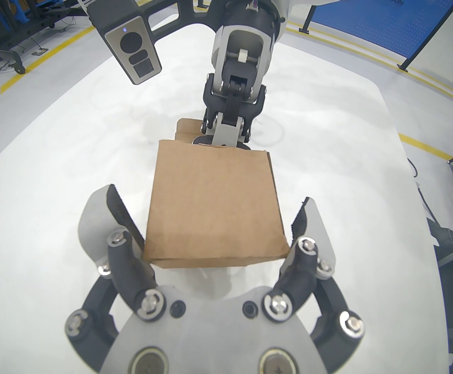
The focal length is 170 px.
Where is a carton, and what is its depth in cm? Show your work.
Location: (212, 234)
Opposite edges: (150, 201), (281, 218)
Apparent span = √((281 - 150)² + (218 - 201)²) = 132 px
Physical span ≈ 8.0 cm
Depth = focal length · physical span / apparent span = 170 · 8.0 / 132 = 10.3 cm
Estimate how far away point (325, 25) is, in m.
2.015
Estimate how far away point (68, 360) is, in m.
0.111
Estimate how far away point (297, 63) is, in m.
0.396
